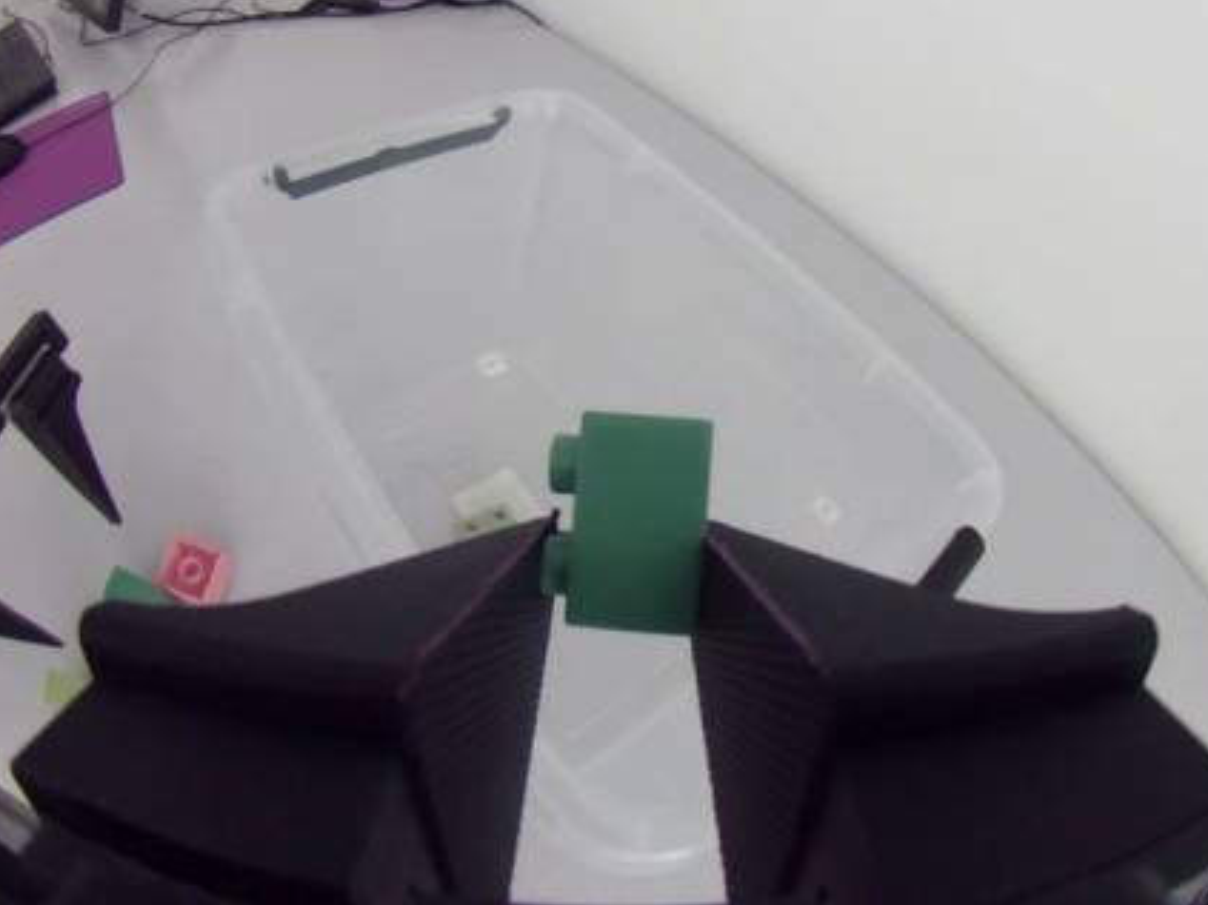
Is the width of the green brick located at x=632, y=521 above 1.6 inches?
no
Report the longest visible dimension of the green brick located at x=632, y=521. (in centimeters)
3
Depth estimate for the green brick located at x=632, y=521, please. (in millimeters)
97
